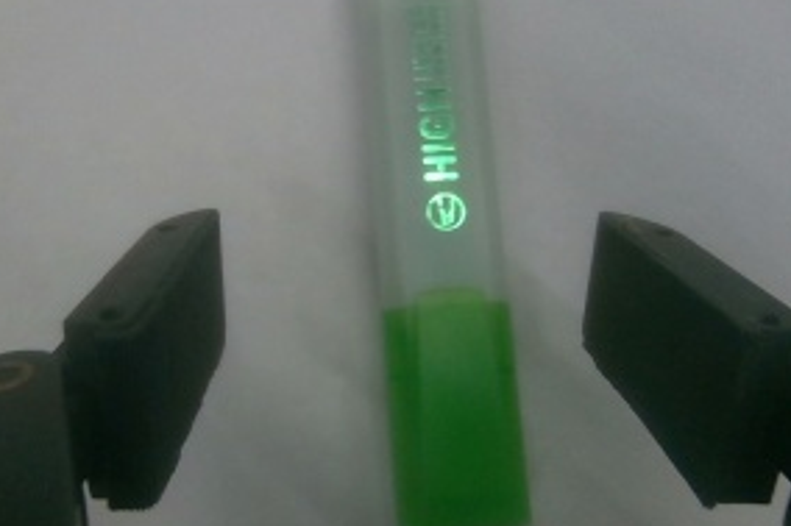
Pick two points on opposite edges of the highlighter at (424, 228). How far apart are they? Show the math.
True size ≈ 2.5 cm
Endpoints: (371, 233), (496, 222)
Apparent size = √((496 − 371)² + (233 − 222)²) = 125 px
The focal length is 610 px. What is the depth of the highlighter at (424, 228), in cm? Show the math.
Distance from the camera = focal length × true size / apparent size = 610 × 2.5 / 125 = 12.2 cm
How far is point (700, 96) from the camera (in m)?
0.135
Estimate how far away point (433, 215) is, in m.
0.119
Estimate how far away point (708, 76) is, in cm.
13.6
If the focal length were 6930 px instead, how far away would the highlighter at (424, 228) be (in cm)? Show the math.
Distance from the camera = focal length × true size / apparent size = 6930 × 2.5 / 125 = 138.6 cm
